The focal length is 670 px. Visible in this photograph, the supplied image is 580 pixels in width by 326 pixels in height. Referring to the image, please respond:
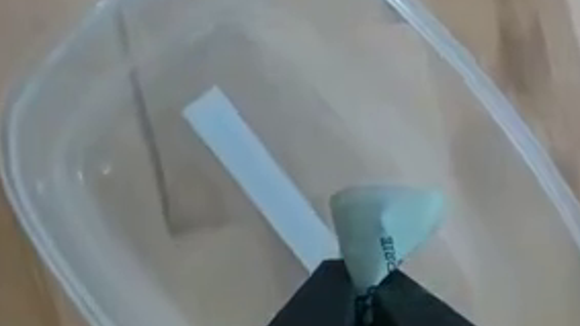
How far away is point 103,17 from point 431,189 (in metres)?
0.104

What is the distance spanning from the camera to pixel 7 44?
169 mm

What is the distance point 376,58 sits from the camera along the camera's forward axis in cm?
19.7

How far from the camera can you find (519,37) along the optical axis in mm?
212

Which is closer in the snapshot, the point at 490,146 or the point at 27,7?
the point at 27,7

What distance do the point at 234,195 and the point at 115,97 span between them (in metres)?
0.040

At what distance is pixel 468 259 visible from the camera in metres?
0.200

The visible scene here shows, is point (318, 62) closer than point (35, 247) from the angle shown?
No

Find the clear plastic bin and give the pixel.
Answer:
[99,126]

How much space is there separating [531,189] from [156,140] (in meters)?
0.117

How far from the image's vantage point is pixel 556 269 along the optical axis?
0.209m

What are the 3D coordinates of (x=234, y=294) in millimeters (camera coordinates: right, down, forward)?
(-15, 35, 178)

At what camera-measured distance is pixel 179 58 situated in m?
0.181

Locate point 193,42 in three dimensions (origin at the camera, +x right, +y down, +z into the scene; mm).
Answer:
(-26, -33, 182)

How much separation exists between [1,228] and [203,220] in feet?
0.164

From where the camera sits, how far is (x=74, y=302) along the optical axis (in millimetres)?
168

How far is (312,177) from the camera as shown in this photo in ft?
0.613

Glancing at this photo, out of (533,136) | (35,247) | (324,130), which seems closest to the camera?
(35,247)
